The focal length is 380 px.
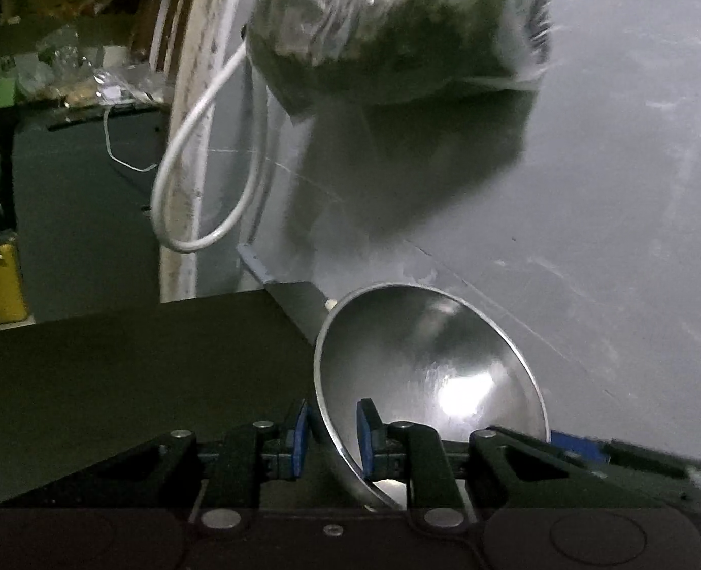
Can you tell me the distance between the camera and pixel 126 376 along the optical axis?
318mm

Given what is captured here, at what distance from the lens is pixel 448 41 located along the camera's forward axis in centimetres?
23.7

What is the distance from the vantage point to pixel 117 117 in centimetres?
77.7

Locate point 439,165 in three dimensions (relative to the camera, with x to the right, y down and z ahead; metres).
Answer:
(0.093, -0.125, 0.377)

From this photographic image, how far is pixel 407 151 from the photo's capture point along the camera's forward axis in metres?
0.407

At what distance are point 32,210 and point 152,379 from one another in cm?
80.5

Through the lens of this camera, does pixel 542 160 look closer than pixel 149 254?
Yes

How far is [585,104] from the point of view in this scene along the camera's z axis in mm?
249

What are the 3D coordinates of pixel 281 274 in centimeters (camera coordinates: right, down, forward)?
(-11.6, -1.8, 63.7)

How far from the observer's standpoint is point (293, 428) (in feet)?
0.367

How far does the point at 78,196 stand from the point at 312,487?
94.8cm

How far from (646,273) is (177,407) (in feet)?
1.371

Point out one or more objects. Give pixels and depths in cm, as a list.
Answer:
- tray (299, 303): 50.6 cm

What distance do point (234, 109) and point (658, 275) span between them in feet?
2.116

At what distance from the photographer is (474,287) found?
0.364m

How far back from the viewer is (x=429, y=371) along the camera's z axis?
198 mm

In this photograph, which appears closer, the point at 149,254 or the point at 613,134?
the point at 613,134
